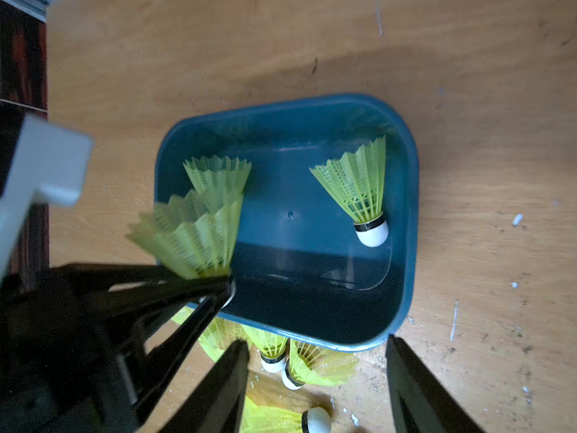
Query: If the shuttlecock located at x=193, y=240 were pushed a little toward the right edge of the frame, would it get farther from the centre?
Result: no
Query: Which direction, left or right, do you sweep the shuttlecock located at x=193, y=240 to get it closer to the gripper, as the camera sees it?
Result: right
